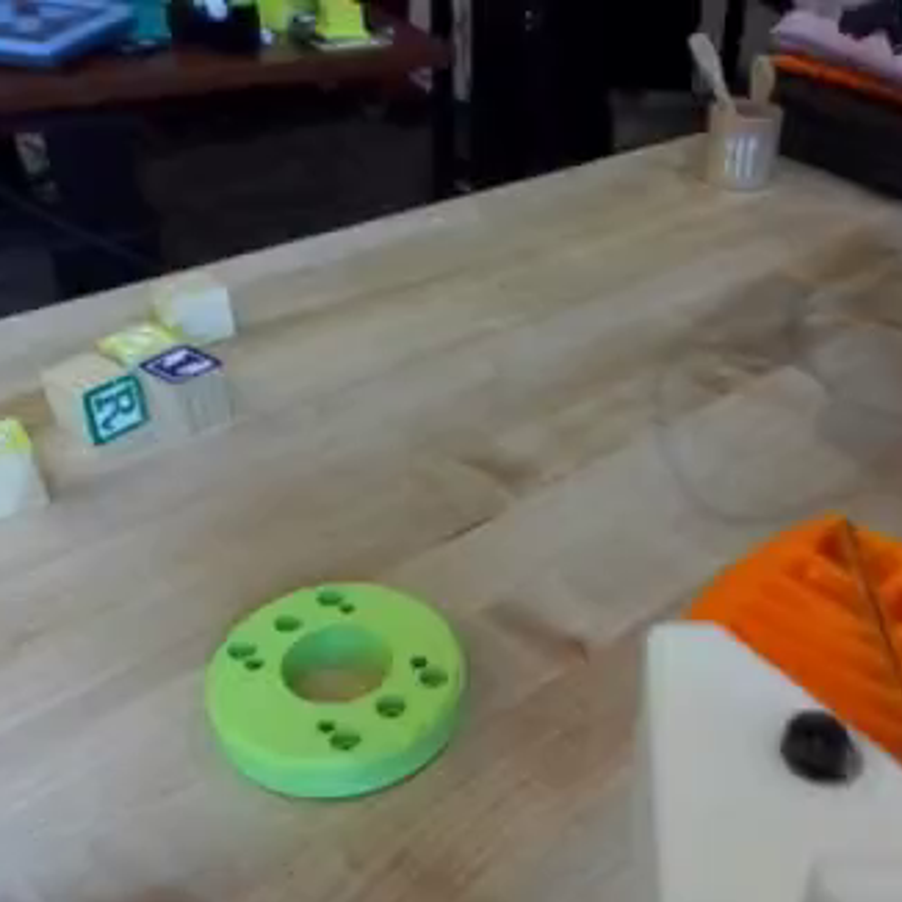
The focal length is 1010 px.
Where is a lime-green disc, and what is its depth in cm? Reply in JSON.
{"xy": [336, 682], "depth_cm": 37.5}
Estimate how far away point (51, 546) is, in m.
0.432
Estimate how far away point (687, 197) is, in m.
0.812
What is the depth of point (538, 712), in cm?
37.7
